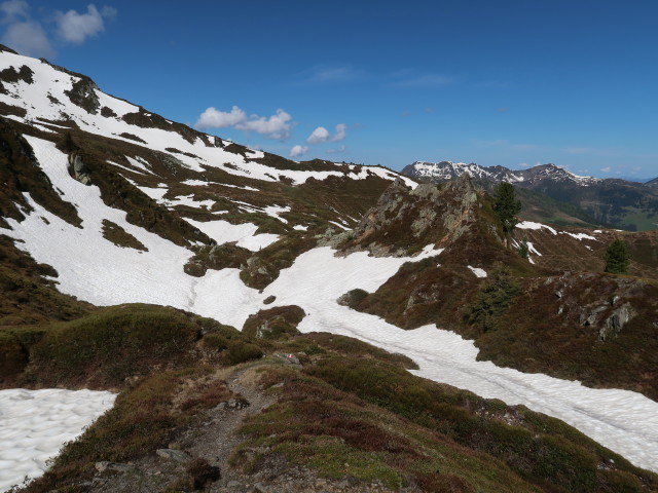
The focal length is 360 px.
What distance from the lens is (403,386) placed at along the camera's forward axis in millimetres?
22109

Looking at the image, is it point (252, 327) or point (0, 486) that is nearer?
point (0, 486)

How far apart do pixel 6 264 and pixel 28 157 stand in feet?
135

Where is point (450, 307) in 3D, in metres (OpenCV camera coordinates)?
(14.98, 7.52, 43.88)

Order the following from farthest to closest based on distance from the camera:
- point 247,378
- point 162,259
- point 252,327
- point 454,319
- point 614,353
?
point 162,259 > point 252,327 > point 454,319 > point 614,353 > point 247,378

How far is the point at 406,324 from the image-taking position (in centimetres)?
4525

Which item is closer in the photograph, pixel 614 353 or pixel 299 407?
pixel 299 407

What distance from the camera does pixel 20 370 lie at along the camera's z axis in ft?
61.2

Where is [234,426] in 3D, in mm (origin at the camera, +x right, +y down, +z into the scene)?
(-3759, 7210, 14258)

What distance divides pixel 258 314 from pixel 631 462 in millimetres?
45933

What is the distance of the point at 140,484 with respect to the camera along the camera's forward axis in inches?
396

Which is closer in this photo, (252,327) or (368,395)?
(368,395)

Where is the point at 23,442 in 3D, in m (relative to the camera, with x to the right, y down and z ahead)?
(-10.69, 6.84, 12.47)

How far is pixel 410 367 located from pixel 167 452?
2486 centimetres

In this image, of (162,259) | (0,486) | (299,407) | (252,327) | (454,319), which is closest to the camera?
(0,486)

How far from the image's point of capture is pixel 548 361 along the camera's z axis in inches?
1237

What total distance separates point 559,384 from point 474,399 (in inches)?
478

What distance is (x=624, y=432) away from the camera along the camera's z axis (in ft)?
71.3

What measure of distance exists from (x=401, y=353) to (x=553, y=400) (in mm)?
13702

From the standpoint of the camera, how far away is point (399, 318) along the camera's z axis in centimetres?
4678

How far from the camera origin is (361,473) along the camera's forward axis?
383 inches

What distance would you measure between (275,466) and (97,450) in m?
6.13

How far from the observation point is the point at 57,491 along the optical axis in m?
9.23
